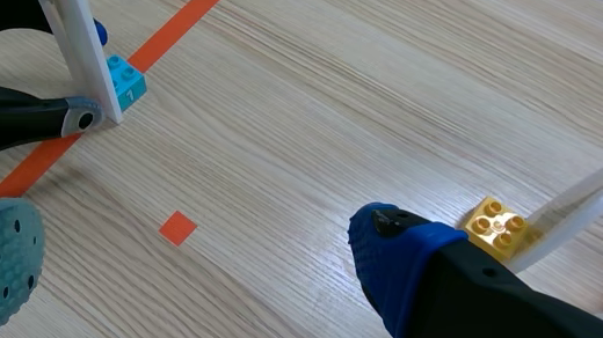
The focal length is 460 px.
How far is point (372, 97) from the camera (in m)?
0.362
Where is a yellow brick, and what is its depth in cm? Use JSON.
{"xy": [496, 223], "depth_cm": 30.1}
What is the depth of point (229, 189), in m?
0.331
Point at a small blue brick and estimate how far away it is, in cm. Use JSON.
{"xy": [124, 80], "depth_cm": 34.4}
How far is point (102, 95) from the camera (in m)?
0.320
